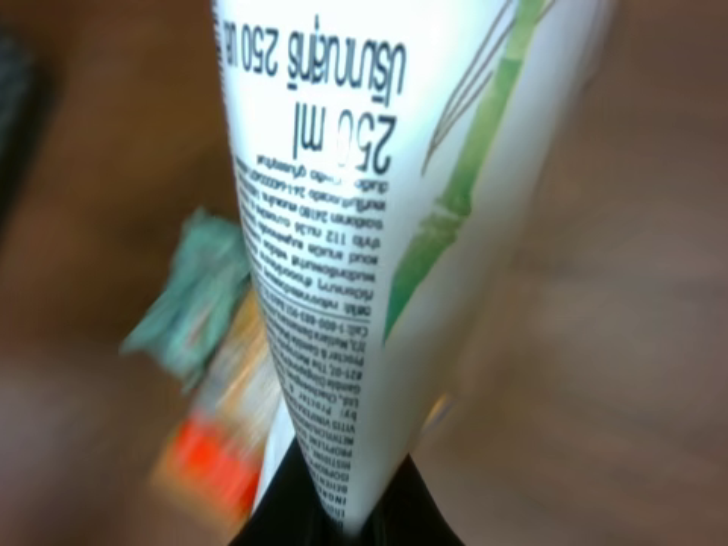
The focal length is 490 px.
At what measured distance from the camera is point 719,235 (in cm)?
31.0

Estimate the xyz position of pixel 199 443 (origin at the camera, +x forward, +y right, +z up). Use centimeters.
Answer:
(38.7, -13.0, -13.5)

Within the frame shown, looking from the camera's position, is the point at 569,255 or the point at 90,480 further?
the point at 90,480

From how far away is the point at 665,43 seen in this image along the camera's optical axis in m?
0.34

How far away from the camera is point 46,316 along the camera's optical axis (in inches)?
19.98

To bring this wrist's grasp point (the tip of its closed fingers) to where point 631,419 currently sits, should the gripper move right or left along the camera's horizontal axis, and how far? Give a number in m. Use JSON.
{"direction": "right", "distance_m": 0.170}

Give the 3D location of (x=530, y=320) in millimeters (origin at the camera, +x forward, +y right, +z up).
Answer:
(341, 114, -33)

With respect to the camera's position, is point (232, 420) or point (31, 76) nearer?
point (232, 420)

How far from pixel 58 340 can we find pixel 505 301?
44.1cm

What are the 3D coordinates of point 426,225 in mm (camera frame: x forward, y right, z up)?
(54, 7, 5)

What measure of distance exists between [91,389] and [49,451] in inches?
3.09

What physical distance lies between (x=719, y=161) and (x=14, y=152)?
0.64m

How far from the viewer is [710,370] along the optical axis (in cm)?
29.9

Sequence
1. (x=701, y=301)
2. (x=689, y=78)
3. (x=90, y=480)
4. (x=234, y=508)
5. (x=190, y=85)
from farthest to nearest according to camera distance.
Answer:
(x=190, y=85), (x=90, y=480), (x=234, y=508), (x=689, y=78), (x=701, y=301)

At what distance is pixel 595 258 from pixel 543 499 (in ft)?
0.53

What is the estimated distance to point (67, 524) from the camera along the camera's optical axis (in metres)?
0.45

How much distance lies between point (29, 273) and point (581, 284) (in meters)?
0.55

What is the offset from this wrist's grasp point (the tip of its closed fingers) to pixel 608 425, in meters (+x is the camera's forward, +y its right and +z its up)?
(0.218, 0.157, -0.062)

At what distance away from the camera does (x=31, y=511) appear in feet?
1.54

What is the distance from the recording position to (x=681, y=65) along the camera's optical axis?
0.33m

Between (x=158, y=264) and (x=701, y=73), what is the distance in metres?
0.46

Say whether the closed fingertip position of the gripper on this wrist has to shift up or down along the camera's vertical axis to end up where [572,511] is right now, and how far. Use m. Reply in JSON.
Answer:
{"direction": "down", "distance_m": 0.117}

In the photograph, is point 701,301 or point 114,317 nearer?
point 701,301

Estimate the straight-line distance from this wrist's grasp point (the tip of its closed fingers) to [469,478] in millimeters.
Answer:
274

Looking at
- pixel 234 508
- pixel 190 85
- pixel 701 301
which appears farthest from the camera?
pixel 190 85

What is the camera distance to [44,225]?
1.746 ft

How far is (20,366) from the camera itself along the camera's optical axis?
50.9 cm
